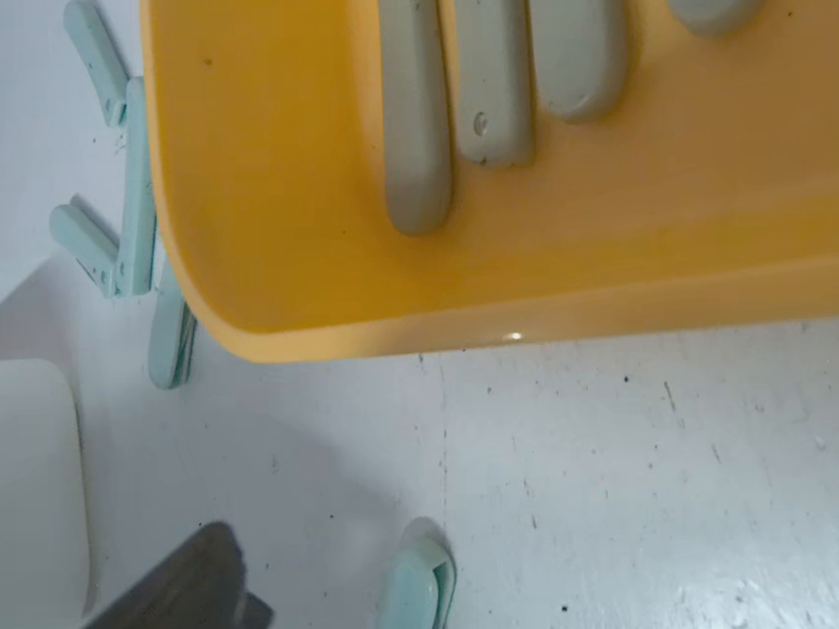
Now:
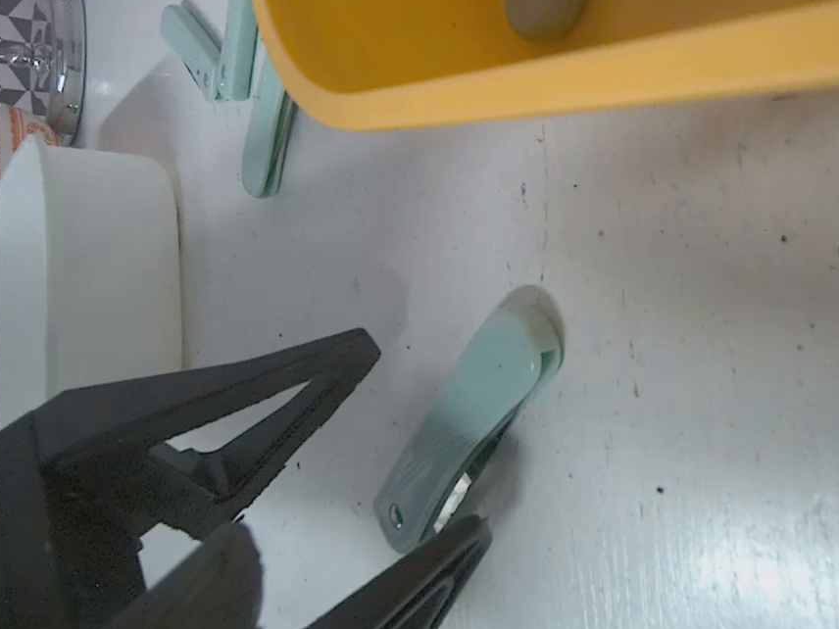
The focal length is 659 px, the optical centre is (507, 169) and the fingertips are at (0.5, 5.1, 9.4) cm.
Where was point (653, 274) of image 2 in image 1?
[534, 420]
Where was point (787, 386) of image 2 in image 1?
[645, 500]
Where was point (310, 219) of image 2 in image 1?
[221, 396]
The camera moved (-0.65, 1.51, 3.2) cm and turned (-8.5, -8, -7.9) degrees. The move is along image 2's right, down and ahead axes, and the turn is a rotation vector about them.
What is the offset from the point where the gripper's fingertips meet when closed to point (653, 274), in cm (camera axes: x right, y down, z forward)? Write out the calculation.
Match in image 1: (534, 420)
Lens distortion: small
With the camera's turn undone = (534, 420) rotated by (8.5, 8, 7.9) degrees = (597, 323)
Shift in x = 597 − 653 = -56 px
Pixels from centre = 597 − 507 = 90 px
Depth = (focal length × move right − pixels from centre × move ahead) ÷ shift = (659 × (-0.65) − 90 × 3.2) ÷ (-56) = (-428.35 − 288) ÷ (-56) = -716.35 ÷ (-56) = 12.8 cm
Right of the camera = (x − centre x) × depth ÷ focal length = (653 − 507) × 12.8 ÷ 659 = 2.8 cm
Down from the camera = (y − centre y) × depth ÷ focal length = (274 − 169) × 12.8 ÷ 659 = 2.0 cm
Offset = (right, down, depth) − fingertips = (2.8, 2.0, 12.8) − (0.5, 5.1, 9.4) = (2.3, -3.1, 3.4) cm
Between the fingers? no
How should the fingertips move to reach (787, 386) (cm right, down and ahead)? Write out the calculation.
Match in image 1: (645, 500)
Lens distortion: small
With the camera's turn undone = (645, 500) rotated by (8.5, 8, 7.9) degrees = (693, 415)
Shift in x = 693 − 787 = -94 px
Pixels from centre = 693 − 507 = 186 px
Depth = (focal length × move right − pixels from centre × move ahead) ÷ shift = (659 × (-0.65) − 186 × 3.2) ÷ (-94) = (-428.35 − 595.2) ÷ (-94) = -1023.55 ÷ (-94) = 10.9 cm
Right of the camera ≈ 4.6 cm
Down from the camera ≈ 3.3 cm
Offset = (right, down, depth) − fingertips = (4.6, 3.3, 10.9) − (0.5, 5.1, 9.4) = (4.1, -1.8, 1.5) cm
Between the fingers? no
